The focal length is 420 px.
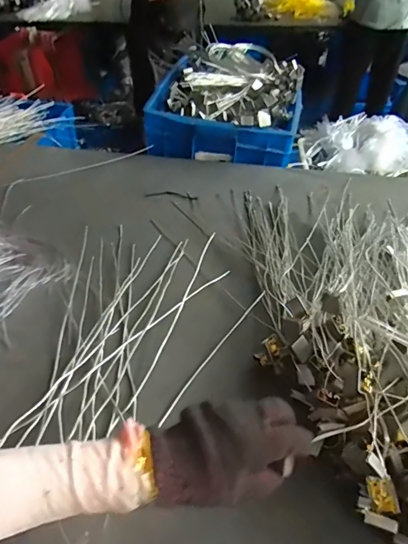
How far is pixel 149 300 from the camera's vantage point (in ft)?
2.444

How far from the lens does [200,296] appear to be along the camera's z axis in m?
0.753

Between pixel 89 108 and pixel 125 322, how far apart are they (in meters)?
2.227

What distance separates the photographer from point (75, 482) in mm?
343

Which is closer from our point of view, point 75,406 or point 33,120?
point 75,406

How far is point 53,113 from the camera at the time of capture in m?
1.573

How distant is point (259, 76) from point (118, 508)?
50.28 inches

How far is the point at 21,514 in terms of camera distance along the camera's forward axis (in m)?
0.338

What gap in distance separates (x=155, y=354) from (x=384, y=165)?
1.108m

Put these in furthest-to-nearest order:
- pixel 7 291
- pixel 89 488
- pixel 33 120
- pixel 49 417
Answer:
pixel 33 120, pixel 7 291, pixel 49 417, pixel 89 488

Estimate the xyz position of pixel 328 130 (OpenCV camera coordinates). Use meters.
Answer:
(0.472, -0.536, 1.583)

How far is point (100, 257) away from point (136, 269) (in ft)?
0.290

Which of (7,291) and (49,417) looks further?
(7,291)

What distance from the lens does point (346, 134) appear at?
1.545 metres

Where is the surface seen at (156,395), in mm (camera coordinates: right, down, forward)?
(-69, 181, 611)

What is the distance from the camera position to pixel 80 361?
0.625 m

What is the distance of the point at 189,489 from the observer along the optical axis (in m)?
0.355

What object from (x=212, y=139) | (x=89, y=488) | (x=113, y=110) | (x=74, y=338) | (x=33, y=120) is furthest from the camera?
(x=113, y=110)

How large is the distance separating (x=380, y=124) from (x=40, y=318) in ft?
4.414

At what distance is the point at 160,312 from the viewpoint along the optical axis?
71.8 centimetres

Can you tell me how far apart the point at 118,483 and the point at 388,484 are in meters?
0.277

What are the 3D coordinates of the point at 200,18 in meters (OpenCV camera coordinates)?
(-0.019, -1.272, 2.092)
